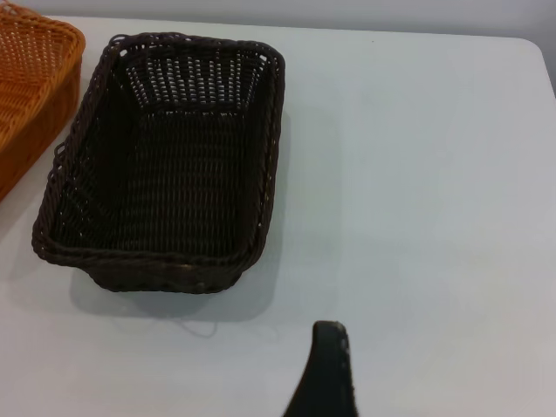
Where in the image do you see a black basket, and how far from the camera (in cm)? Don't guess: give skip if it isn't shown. (x=166, y=174), 57 centimetres
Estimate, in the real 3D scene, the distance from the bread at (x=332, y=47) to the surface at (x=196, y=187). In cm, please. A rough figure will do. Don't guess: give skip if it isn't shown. skip
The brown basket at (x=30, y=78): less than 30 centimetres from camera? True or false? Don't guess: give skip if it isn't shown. false
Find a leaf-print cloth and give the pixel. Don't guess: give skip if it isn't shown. skip
